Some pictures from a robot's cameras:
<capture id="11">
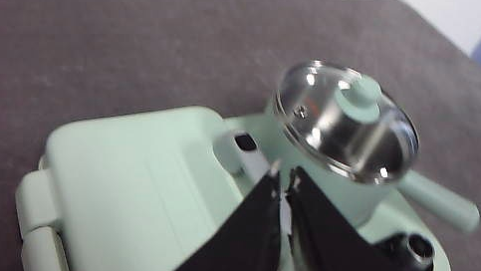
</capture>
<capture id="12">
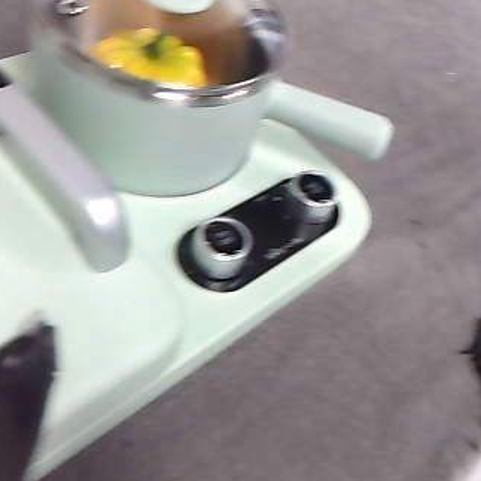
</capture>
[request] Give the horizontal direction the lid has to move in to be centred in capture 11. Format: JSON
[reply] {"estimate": "left"}
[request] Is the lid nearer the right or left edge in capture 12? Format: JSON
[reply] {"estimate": "left"}
